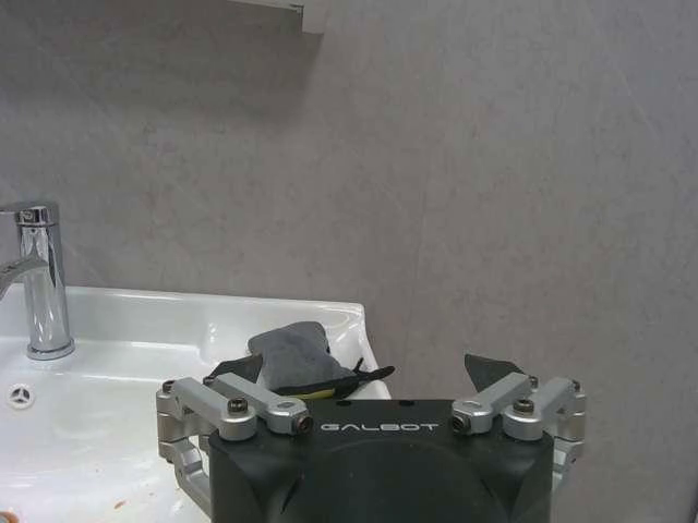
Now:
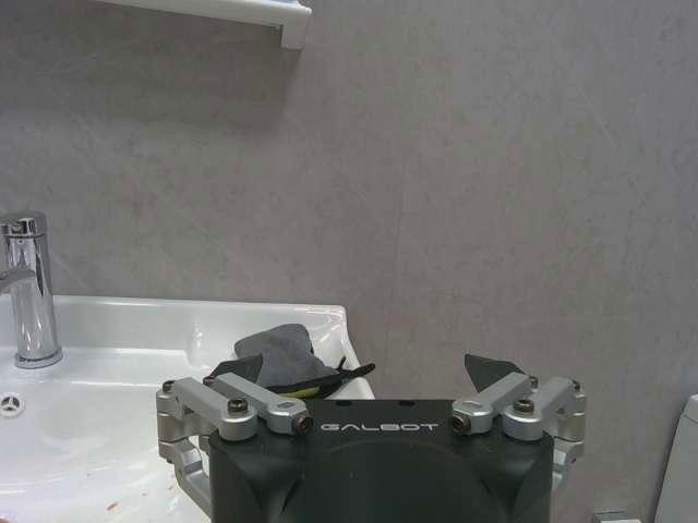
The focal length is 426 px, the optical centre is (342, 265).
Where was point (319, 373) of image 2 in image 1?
[334, 374]
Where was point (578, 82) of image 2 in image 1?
[619, 69]
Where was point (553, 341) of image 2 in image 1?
[584, 346]
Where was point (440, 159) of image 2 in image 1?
[467, 151]
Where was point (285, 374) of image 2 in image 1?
[299, 374]
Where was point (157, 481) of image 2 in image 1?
[166, 480]
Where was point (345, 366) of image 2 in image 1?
[362, 368]
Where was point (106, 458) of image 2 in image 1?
[115, 454]
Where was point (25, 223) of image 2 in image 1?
[37, 212]
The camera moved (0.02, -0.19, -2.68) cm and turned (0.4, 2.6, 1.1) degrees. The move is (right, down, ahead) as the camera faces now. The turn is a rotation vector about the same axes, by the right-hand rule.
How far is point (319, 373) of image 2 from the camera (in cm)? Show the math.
Match in image 1: (334, 374)
Lens distortion: small
Without the rotation = (334, 374) rotated by (-0.4, -2.6, -1.1) degrees = (317, 378)
Parallax in y = 378 - 373 = 5 px, too small to triangulate
Estimated depth ≈ 48.4 cm
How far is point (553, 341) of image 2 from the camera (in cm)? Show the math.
Match in image 1: (584, 346)
Lens distortion: small
Without the rotation = (584, 346) rotated by (-0.4, -2.6, -1.1) degrees = (561, 343)
Parallax in x = 561 - 553 = 8 px, too small to triangulate
Estimated depth ≈ 74.0 cm
